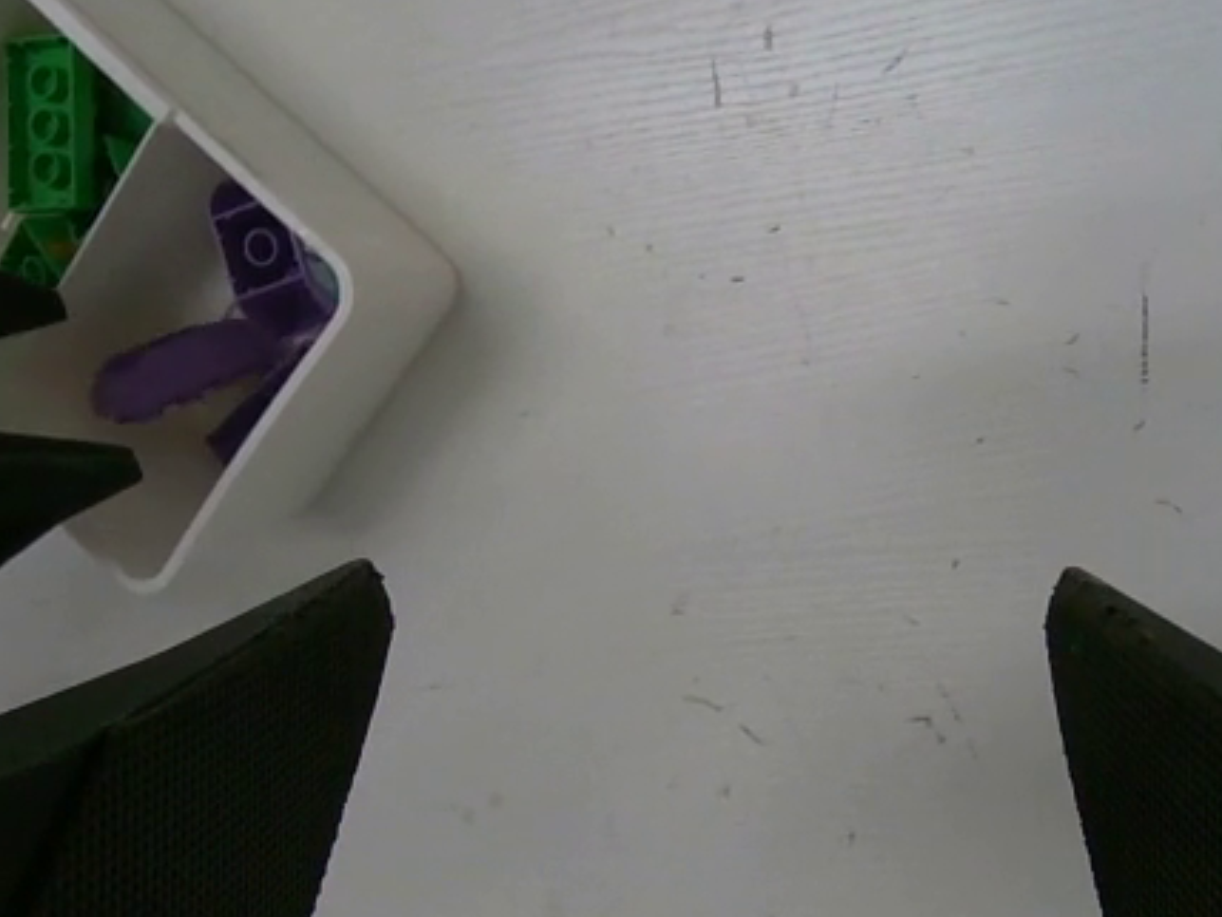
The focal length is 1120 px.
**Question:** Bucketing x into two bins where bin 0 is the left half, which does the green plastic brick at (49, 75) fall in, column 0 or column 1?
A) column 1 B) column 0
**Answer:** B

**Question:** If x were measured rightward from the left edge, which of the purple lego at (200, 360) and the image centre would have the higher x, the centre or the object?
A) the centre B) the object
**Answer:** A

